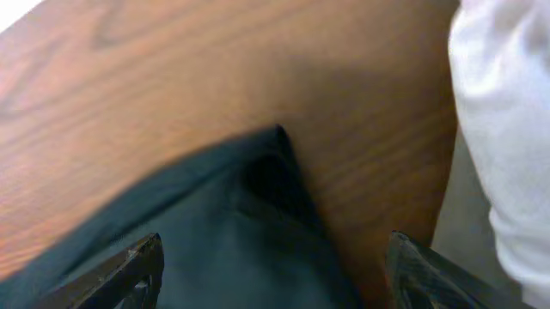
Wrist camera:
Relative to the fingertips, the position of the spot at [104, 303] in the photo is lower.
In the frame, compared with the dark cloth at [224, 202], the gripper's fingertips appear lower.
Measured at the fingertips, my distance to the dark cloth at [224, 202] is 64 millimetres.
